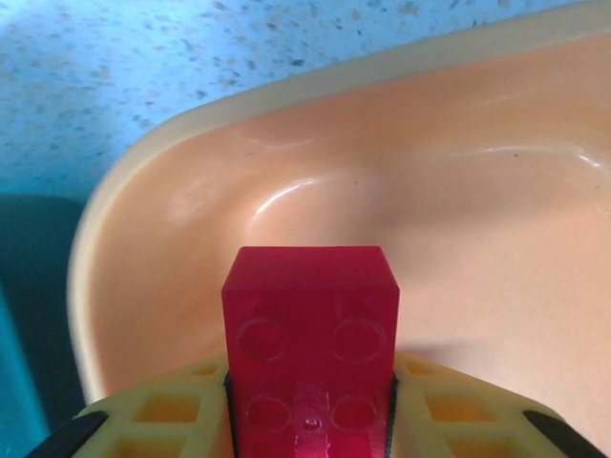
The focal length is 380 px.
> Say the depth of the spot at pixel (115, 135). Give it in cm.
Around 15.9 cm.
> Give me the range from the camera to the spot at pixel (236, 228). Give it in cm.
13.3 cm.
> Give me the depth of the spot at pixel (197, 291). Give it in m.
Estimated at 0.126 m.
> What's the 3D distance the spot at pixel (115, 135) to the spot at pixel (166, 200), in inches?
The distance is about 3.4 in.
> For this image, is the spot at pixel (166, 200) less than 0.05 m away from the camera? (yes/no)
no
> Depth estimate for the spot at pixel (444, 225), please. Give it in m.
0.122 m or so.
